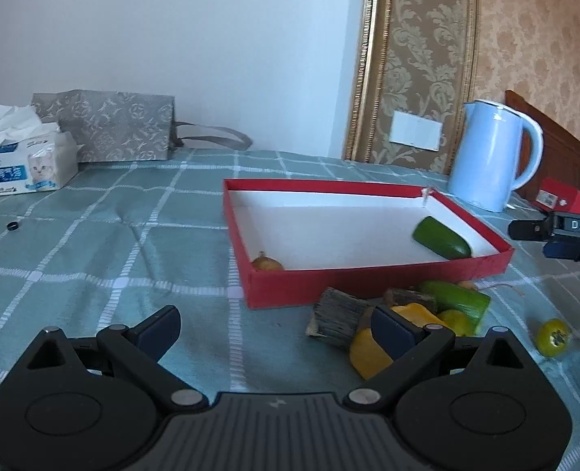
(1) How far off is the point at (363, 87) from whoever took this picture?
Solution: 694 mm
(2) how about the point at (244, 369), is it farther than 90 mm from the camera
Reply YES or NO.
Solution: YES
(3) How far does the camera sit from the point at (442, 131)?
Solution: 798 mm
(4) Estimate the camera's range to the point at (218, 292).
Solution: 221 mm
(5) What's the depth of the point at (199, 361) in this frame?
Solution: 160 mm
